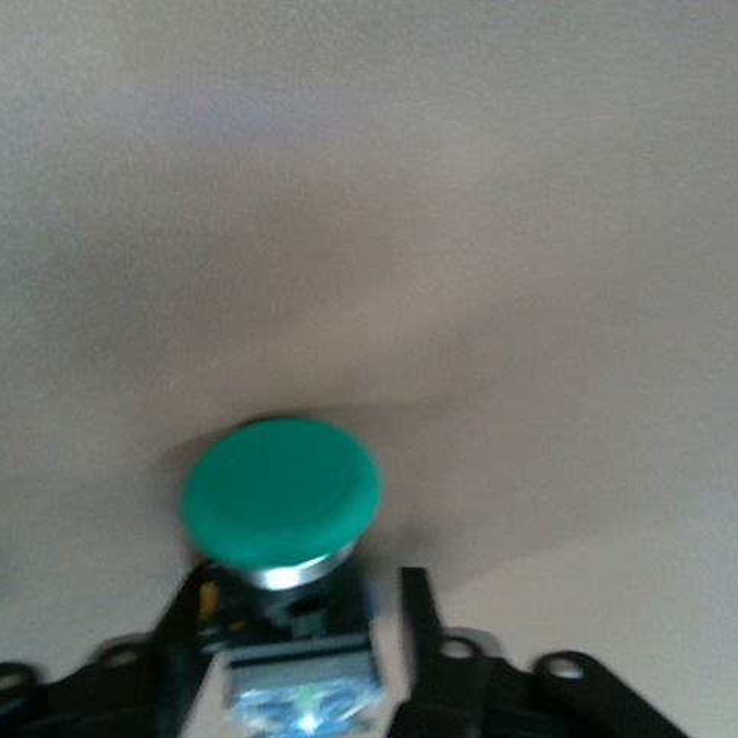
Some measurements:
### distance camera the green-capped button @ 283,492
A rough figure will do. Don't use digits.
eleven centimetres

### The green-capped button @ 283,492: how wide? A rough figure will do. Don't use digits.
four centimetres

